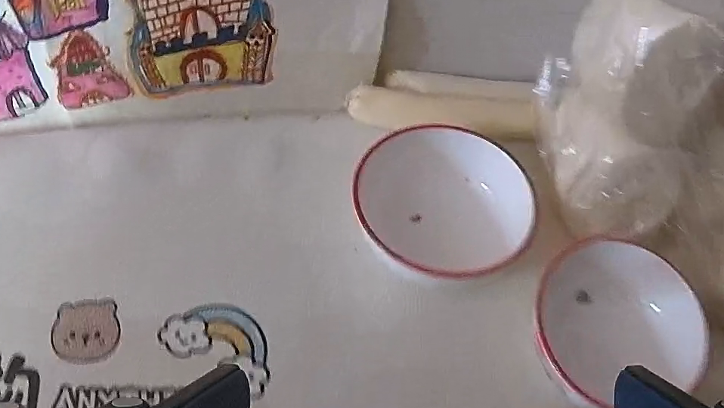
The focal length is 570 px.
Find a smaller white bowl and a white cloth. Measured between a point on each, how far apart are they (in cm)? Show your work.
Smaller white bowl: pixel (444, 204), depth ≈ 30.7 cm
White cloth: pixel (402, 384), depth ≈ 25.5 cm
Gap across the image ≈ 8.8 cm
Depth gap = 30.7 − 25.5 = 5.2 cm
Straight-line distance = √(gap across the image² + depth gap²) = √(8.8² + 5.2²) = 10.2 cm
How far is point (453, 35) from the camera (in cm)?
31.0
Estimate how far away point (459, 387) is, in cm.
25.9
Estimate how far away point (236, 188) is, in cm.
29.5
